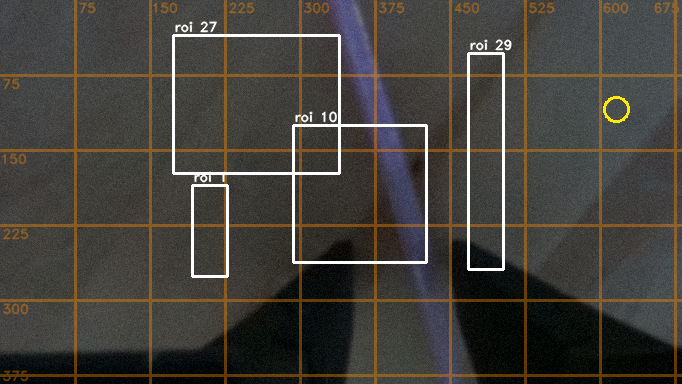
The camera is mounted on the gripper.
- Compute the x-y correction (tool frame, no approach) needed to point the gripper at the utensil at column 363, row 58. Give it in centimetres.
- left by 0.9 centimetres, then up by 4.9 centimetres
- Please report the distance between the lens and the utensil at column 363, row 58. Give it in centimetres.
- 8.7 centimetres
